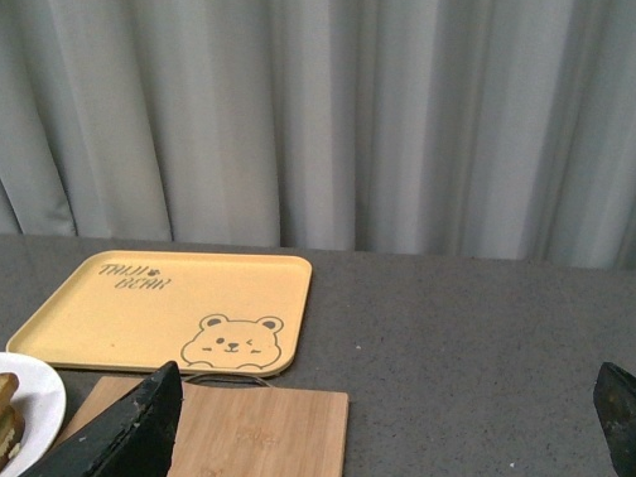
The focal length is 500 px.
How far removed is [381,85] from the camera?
658mm

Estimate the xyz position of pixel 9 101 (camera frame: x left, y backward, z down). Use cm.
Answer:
(40.2, -67.4, -17.8)

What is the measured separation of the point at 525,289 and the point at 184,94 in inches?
19.86

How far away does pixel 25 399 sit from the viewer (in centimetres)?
45.9

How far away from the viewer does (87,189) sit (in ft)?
2.436

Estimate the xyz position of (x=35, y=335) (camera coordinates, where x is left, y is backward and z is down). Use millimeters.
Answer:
(320, -573, 110)

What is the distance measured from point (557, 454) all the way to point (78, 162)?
689mm

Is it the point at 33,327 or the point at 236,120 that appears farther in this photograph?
the point at 236,120

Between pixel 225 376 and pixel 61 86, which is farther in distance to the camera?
pixel 61 86

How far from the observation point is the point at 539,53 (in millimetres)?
583

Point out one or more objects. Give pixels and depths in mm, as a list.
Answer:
- plate [43,395]: 456 mm

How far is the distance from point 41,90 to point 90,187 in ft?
0.460

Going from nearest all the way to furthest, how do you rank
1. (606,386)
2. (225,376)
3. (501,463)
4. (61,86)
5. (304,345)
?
(606,386) → (501,463) → (225,376) → (304,345) → (61,86)

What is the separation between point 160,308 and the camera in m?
0.612

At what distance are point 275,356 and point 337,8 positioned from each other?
0.398m

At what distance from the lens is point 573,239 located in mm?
711

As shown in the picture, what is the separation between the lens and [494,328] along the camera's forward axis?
0.562 m

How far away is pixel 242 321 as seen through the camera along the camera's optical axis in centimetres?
58.2
